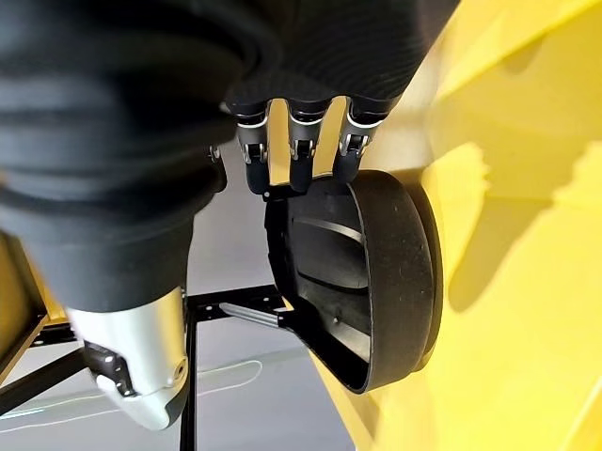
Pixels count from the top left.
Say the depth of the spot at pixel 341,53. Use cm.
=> 6.8
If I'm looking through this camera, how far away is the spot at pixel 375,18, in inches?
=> 2.4
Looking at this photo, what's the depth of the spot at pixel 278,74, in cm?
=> 7.2
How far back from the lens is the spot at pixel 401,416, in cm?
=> 25.8
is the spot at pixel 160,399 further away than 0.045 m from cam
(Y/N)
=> Y
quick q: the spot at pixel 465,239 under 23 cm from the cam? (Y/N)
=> Y
